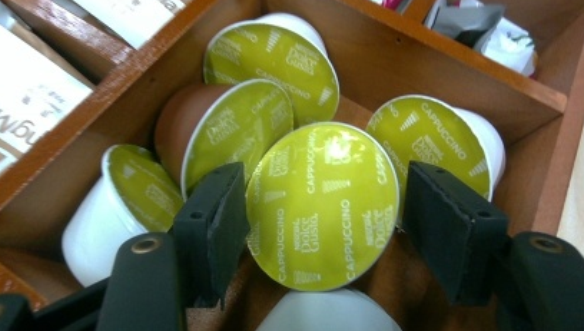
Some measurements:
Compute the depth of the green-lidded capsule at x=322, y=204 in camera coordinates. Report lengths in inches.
3.6
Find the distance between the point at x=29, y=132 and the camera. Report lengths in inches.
4.0
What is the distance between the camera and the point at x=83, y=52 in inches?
3.9
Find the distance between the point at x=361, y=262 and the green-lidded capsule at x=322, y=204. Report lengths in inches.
0.8
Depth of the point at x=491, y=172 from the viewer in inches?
3.6
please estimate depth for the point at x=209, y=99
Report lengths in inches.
3.8
